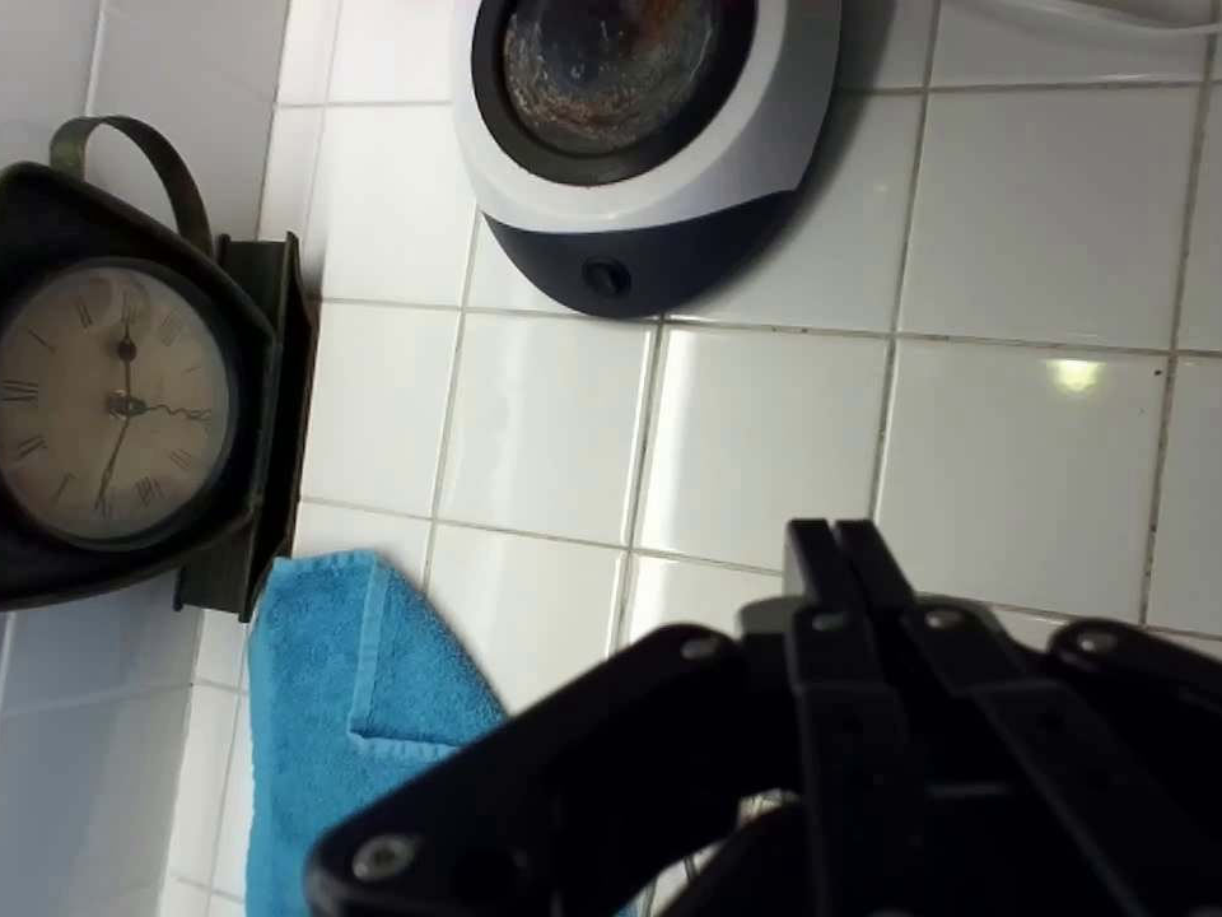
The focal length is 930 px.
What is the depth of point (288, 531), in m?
0.52
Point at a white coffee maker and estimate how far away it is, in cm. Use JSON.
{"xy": [660, 191], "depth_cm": 40.2}
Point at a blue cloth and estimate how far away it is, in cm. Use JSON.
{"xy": [341, 752], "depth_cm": 49.4}
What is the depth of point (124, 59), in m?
0.46
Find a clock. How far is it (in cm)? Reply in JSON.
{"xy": [112, 401], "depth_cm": 42.6}
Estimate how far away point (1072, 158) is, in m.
0.40
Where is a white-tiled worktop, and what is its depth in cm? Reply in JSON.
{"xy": [1029, 471], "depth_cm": 39.2}
